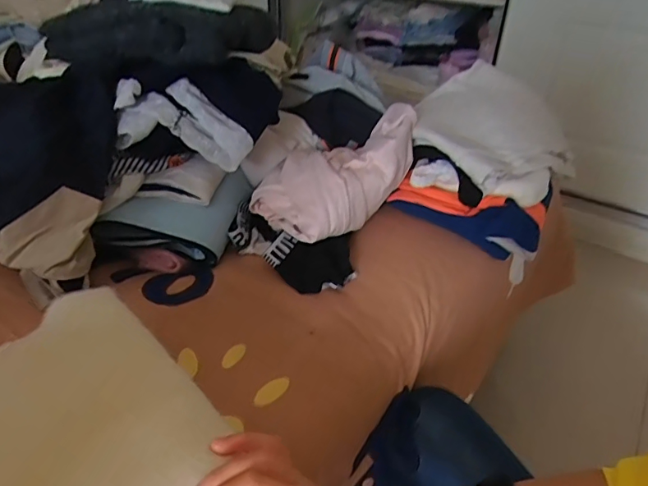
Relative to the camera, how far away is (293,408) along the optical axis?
1.537ft

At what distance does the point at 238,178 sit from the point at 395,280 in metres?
0.259

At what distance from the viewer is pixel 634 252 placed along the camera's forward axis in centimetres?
148.0

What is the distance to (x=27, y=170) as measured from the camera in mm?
535

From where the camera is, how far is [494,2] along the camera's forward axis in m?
1.352

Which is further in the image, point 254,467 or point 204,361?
point 204,361

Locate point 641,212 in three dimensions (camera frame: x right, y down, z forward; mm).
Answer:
(920, -89, 1425)

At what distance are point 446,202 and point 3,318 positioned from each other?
546 mm

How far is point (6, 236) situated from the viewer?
1.698 feet

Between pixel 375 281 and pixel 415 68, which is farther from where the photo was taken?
pixel 415 68

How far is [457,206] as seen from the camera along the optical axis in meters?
0.669

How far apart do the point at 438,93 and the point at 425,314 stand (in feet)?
1.338

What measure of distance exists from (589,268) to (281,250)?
129.1 cm

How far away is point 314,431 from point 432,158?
396 millimetres

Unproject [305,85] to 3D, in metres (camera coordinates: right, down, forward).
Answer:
(-0.029, -0.256, 0.799)

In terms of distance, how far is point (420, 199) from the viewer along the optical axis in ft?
2.238

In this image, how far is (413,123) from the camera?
2.100ft

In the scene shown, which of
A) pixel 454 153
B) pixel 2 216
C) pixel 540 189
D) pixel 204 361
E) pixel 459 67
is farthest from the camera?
pixel 459 67

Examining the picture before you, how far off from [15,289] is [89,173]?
15.6 centimetres

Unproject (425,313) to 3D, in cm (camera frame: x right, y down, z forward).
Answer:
(11.9, 8.2, 57.4)

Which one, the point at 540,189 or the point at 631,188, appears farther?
the point at 631,188

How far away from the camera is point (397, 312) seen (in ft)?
1.834

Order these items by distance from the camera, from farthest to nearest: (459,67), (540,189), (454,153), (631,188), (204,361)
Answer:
(459,67), (631,188), (540,189), (454,153), (204,361)
